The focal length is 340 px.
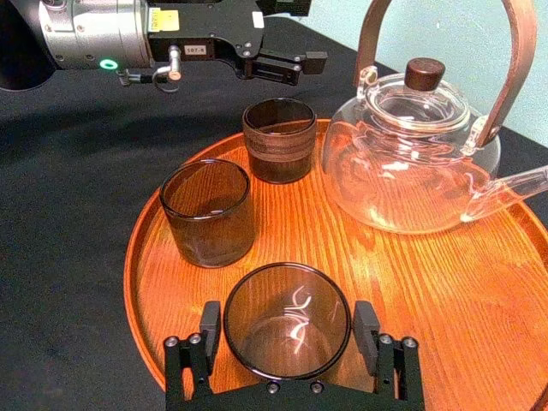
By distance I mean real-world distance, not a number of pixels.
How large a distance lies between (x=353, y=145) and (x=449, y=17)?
1.012 ft

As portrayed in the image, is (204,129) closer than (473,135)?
No

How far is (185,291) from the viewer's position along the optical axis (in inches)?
9.93

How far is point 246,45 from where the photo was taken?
27.9 cm

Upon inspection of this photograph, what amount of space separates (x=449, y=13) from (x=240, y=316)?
467 mm

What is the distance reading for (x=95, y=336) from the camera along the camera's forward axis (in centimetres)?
23.3

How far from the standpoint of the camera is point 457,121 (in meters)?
0.239

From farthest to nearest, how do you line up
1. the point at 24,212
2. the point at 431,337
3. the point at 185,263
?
the point at 24,212 → the point at 185,263 → the point at 431,337

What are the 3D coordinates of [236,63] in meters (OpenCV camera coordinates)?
(-0.034, -0.127, 0.290)

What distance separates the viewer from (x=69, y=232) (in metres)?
0.305

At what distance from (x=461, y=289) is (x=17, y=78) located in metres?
0.390

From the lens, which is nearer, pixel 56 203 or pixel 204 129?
pixel 56 203

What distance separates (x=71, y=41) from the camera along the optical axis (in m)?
0.261

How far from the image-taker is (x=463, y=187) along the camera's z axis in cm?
24.4

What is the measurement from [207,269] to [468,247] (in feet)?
0.693

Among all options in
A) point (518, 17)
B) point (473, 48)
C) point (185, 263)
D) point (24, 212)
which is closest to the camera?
point (518, 17)

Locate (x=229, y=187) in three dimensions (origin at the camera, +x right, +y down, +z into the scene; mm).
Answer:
(-40, -19, 286)

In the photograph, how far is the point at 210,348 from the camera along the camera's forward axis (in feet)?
0.504

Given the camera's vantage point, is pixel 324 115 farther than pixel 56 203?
Yes

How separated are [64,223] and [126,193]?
61mm

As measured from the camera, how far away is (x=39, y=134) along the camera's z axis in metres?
0.429

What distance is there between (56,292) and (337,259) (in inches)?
8.73

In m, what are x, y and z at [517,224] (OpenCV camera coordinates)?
(0.207, 0.012, 0.286)
